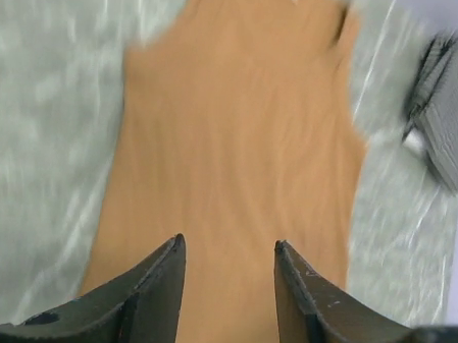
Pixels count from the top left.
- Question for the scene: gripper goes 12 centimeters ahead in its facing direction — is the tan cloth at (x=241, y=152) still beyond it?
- yes
